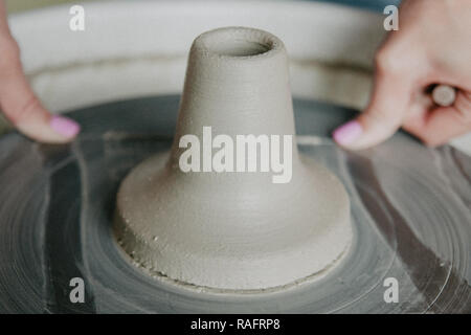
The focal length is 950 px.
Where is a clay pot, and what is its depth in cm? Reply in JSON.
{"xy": [233, 201], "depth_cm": 47.8}
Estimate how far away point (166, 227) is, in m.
0.478
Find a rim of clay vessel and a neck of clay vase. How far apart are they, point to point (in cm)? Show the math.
Rim of clay vessel: at (239, 43), depth ≈ 48.2 cm
Neck of clay vase: at (236, 87), depth ≈ 46.3 cm
Offset across the image ≈ 2.4 cm
Depth offset = 48.2 - 46.3 = 1.9 cm
Straight-line distance = sqrt(offset across the image^2 + depth offset^2) = sqrt(2.4^2 + 1.9^2) = 3.1 cm
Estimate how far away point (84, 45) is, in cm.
68.2
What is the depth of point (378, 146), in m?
0.608
